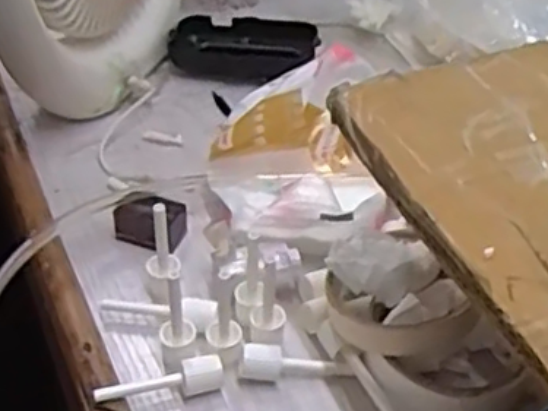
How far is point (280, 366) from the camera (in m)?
0.438
